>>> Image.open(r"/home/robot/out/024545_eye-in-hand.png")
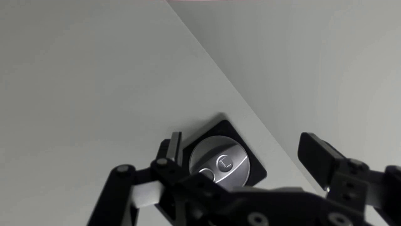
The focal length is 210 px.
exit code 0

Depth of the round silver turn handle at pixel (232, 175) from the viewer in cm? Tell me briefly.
About 26.5 centimeters.
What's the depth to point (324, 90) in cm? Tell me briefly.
Around 34.7 centimeters.
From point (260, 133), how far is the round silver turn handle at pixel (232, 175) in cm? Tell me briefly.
Straight line: 7.3 centimeters.
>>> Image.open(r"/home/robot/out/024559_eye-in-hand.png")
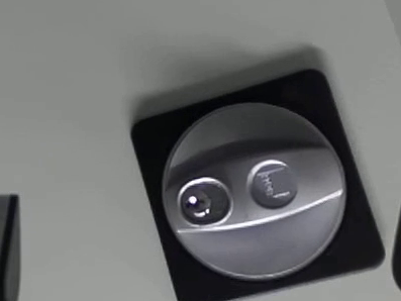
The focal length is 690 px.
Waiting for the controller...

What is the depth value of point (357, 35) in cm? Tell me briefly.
It's roughly 33.1 centimeters from the lens.
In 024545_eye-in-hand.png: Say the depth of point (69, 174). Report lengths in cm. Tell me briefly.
Approximately 28.4 centimeters.
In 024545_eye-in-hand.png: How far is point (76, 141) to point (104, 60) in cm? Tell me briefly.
Roughly 11.4 centimeters in a straight line.
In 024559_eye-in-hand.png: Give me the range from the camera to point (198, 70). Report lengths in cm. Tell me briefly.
Somewhere near 33.3 centimeters.
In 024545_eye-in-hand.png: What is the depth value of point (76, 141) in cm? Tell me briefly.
That's 28.5 centimeters.
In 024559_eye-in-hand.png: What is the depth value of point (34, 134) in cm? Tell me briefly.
Looks like 32.5 centimeters.
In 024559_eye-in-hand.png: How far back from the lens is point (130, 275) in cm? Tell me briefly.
It's 33.2 centimeters away.
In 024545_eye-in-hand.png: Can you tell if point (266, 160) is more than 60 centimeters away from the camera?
no
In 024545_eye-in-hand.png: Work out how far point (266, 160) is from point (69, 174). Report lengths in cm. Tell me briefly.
Approximately 26.6 centimeters.
